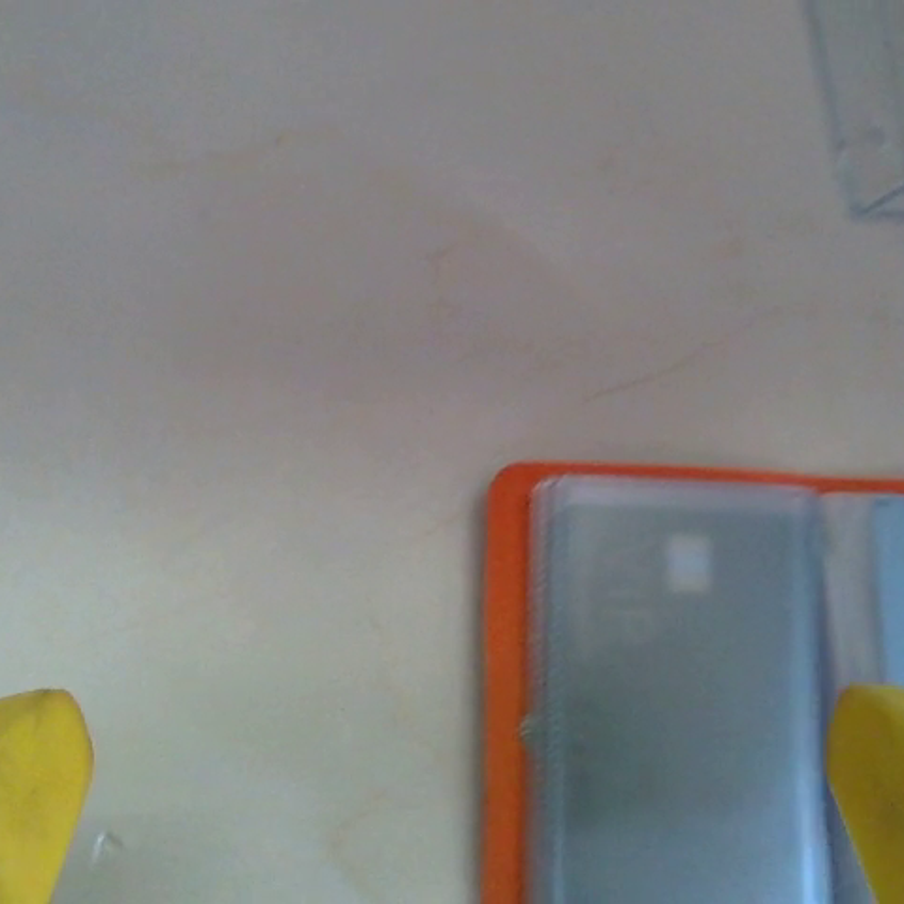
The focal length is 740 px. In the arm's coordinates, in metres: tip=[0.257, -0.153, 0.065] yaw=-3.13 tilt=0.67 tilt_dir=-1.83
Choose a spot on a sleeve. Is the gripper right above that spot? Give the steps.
Sleeve: at (667, 697)
Going straight down, the gripper lands at: (401, 682)
Error right in the picture ≈ 0.051 m
Error up in the picture ≈ -0.004 m
Picture right, in the arm's axes = (cos(yaw), sin(yaw)) = (cos(-3.13), sin(-3.13)) = (-1.000, -0.012)
Picture up, in the arm's axes = (-sin(yaw), cos(yaw)) = (0.012, -1.000)
Move = error right × picture right + error up × picture up = 0.051 × (-1.000, -0.012) + (-0.004) × (0.012, -1.000) = (-0.051, 0.003) m
Target = tip + move = (0.257, -0.153) + (-0.051, 0.003) = (0.206, -0.150) m
Distance to move = √((-0.051)² + 0.003²) = 0.051 m
Lined up (within 0.02 m)? 0.051 ≥ 0.02, so no
